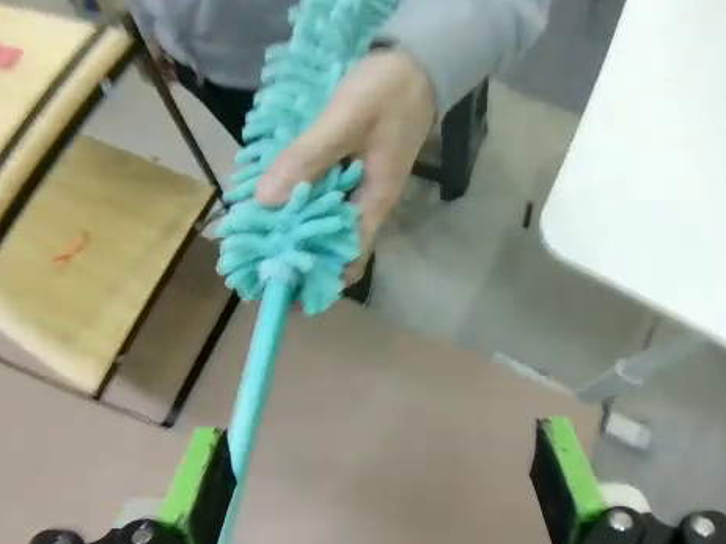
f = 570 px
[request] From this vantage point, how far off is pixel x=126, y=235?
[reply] The camera is 47.2 cm from pixel x=126, y=235.
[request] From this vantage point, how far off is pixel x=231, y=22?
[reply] The camera is 56.9 cm from pixel x=231, y=22.
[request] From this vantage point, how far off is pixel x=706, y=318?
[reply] The camera is 51.4 cm from pixel x=706, y=318.
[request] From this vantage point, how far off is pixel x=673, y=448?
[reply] The camera is 126.6 cm from pixel x=673, y=448.
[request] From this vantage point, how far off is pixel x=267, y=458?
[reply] The camera is 54.2 cm from pixel x=267, y=458.
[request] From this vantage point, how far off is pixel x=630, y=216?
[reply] The camera is 56.5 cm from pixel x=630, y=216.
